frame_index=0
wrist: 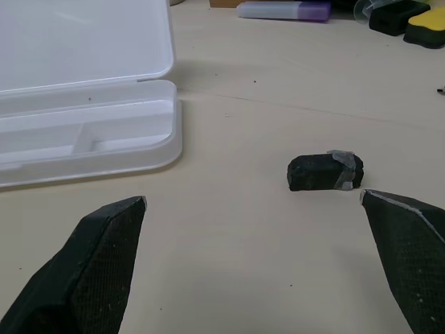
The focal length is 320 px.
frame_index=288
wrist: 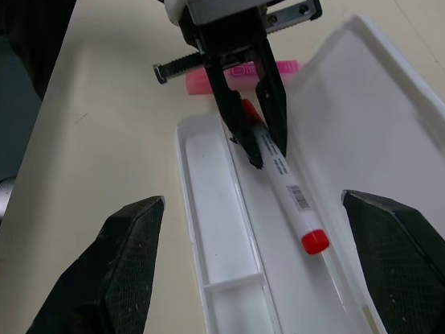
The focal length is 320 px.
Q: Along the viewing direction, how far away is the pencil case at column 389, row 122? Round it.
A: 18 centimeters
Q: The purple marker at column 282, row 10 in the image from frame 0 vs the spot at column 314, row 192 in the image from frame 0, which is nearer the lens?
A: The spot at column 314, row 192 in the image from frame 0
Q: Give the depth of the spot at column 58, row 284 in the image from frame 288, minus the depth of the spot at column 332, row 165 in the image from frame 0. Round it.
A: -11 centimeters
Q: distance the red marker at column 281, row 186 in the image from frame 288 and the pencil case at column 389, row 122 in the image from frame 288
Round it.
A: 7 centimeters
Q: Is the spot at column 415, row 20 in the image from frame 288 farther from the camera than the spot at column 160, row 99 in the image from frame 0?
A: Yes
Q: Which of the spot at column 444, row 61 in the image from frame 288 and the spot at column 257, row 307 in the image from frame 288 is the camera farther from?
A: The spot at column 444, row 61 in the image from frame 288
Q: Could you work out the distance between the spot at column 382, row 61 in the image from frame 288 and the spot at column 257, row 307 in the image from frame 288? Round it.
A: 17 centimeters
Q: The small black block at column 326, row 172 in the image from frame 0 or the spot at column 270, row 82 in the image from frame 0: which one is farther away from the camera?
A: The spot at column 270, row 82 in the image from frame 0
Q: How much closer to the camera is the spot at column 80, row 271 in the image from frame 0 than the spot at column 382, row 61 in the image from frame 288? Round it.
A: 12 centimeters
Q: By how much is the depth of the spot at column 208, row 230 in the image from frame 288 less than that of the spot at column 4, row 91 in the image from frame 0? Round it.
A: 4 centimeters
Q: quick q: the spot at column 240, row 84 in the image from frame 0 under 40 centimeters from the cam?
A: Yes
